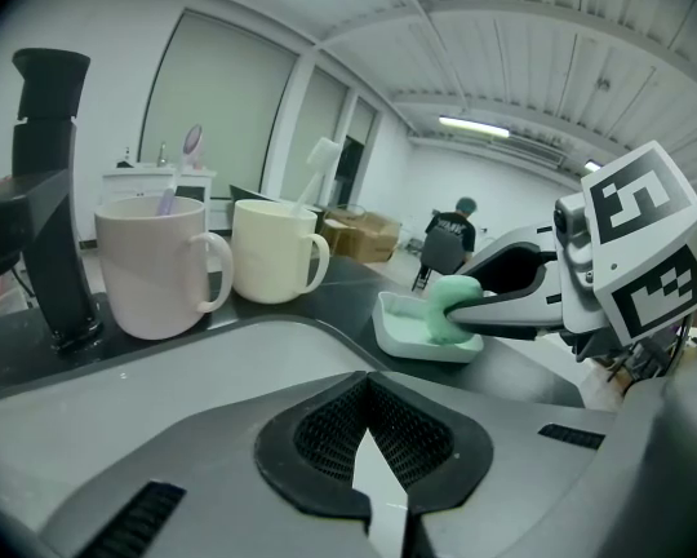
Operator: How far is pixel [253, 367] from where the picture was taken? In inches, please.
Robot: 5.2
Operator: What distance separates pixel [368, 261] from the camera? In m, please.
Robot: 2.731
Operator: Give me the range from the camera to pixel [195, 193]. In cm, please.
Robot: 146.5
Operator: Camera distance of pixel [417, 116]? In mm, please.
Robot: 3139
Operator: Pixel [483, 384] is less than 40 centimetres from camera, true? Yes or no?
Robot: Yes.
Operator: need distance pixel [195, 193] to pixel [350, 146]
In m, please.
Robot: 2.732
